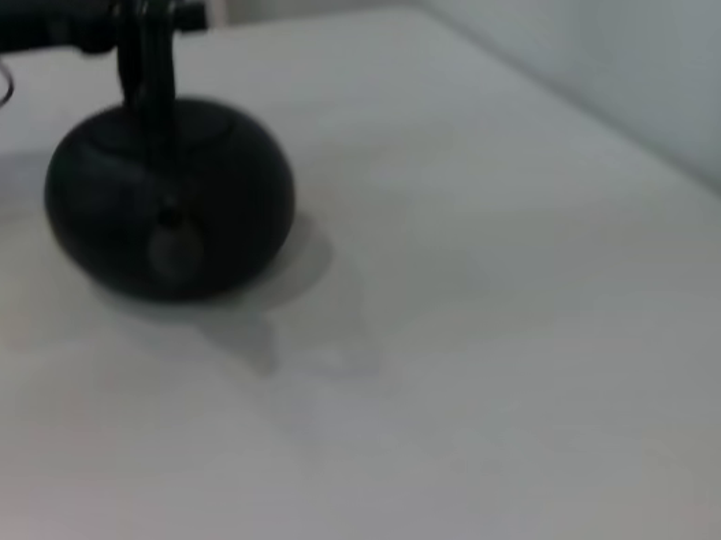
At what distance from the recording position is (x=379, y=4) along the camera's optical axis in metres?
0.88

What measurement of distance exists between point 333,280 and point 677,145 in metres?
0.25

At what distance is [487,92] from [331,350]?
1.077ft

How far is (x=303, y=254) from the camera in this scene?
1.540 ft

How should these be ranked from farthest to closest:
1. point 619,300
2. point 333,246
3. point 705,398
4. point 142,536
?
point 333,246 → point 619,300 → point 705,398 → point 142,536

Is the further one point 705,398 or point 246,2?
point 246,2

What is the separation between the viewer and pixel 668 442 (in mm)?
341

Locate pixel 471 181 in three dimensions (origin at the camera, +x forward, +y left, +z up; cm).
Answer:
(53.4, -7.2, 5.7)

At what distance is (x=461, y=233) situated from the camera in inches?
18.99

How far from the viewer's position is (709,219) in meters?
0.48

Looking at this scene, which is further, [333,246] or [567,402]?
[333,246]

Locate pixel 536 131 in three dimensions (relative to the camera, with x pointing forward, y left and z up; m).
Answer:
(0.590, -0.126, 0.098)

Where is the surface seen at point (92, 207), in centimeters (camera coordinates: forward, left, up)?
(40.2, 12.7, 3.0)

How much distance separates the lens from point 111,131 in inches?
16.20

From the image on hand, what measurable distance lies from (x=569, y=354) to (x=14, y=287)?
293mm

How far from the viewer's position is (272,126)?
24.04 inches

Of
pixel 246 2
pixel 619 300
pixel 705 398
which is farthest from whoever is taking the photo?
pixel 246 2

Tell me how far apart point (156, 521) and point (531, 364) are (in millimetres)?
178

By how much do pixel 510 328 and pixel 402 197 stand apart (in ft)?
0.47

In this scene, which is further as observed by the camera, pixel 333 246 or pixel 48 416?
pixel 333 246

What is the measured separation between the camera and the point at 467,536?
12.07 inches

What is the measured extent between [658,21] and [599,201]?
0.389 feet

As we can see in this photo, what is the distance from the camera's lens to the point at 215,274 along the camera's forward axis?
1.369 ft
